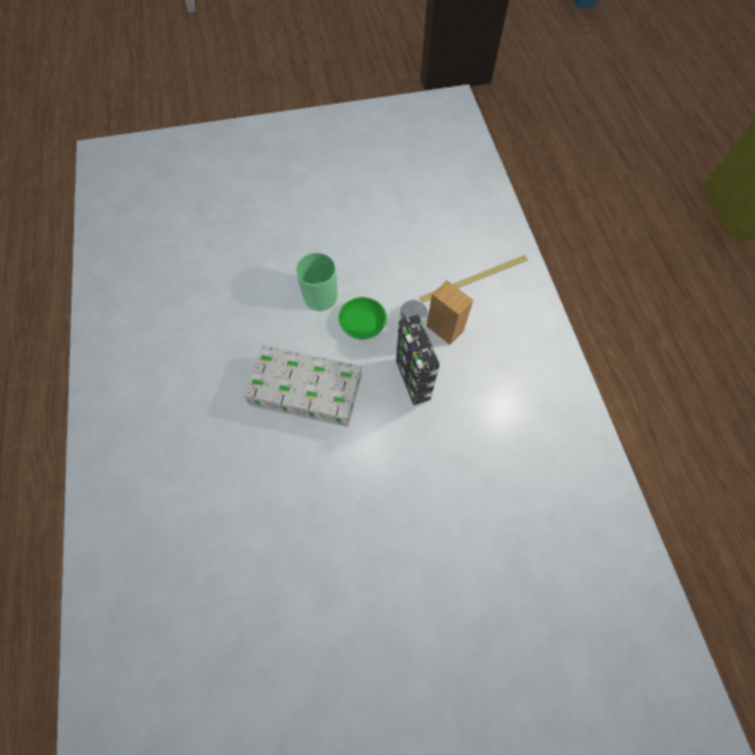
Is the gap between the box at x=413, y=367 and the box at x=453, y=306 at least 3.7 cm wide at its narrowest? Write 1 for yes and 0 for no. 1
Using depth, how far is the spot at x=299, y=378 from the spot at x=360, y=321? around 20.7 cm
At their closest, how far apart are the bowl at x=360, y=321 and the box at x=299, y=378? around 7.4 cm
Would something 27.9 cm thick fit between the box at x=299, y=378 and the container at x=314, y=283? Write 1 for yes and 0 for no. 0
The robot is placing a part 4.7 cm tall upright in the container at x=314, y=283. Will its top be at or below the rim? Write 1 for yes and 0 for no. 1
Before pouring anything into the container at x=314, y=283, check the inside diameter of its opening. around 8.1 cm
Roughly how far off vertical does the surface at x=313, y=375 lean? around 90 deg
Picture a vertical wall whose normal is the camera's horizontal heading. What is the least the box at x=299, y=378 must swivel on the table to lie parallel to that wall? around 13 deg
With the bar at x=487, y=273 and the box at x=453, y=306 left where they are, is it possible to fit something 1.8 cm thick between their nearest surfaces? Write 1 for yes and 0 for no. 1
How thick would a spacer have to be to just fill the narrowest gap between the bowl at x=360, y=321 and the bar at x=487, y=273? around 9.4 cm
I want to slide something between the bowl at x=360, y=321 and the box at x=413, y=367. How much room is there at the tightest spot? around 6.5 cm
